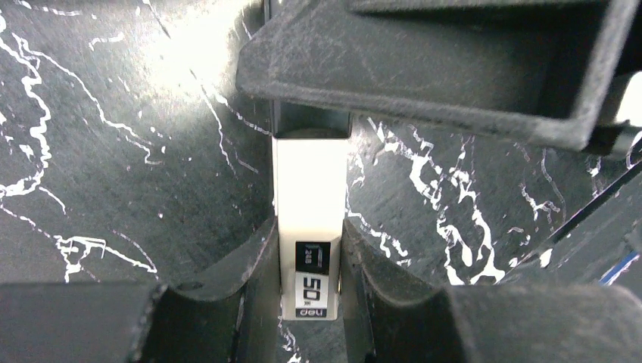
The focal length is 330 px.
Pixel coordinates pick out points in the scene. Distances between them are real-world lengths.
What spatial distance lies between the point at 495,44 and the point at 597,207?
0.820 ft

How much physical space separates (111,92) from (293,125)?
8.2cm

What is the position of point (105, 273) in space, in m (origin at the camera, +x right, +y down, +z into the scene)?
(-0.092, 0.039, 0.142)

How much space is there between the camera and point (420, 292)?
68 millimetres

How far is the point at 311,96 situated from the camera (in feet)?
0.27

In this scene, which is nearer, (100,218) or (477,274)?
(100,218)

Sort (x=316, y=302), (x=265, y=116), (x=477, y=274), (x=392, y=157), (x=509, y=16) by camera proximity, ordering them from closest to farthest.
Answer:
1. (x=509, y=16)
2. (x=316, y=302)
3. (x=265, y=116)
4. (x=392, y=157)
5. (x=477, y=274)

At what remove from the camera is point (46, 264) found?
0.442 feet

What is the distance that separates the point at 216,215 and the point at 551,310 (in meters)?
0.14

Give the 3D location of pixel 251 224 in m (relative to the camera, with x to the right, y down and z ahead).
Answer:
(-0.031, 0.020, 0.160)

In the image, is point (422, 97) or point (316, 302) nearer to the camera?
point (422, 97)

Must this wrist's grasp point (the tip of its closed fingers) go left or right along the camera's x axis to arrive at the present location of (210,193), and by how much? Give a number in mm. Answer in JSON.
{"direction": "left", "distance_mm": 46}

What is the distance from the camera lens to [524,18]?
0.06 meters

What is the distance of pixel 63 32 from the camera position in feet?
0.40

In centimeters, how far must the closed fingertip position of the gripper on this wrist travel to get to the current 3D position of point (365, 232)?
4.5

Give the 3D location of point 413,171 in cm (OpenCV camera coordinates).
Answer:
(5.5, -0.7, 18.4)

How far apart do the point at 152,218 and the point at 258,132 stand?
0.06 meters

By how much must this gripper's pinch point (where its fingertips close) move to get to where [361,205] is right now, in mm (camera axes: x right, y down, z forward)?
(27, -7, 28)

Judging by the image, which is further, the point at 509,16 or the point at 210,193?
the point at 210,193

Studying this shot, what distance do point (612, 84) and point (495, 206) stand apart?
15.8cm

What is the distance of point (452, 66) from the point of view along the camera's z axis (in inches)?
2.84

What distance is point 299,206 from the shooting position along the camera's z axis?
0.12 meters

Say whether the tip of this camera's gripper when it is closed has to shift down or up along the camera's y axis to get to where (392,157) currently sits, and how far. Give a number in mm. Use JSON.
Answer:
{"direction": "up", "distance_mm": 32}

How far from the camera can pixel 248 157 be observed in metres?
0.15

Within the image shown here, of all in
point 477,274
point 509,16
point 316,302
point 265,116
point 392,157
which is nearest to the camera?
point 509,16

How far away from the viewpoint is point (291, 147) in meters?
0.11

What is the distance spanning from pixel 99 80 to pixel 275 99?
8.7cm
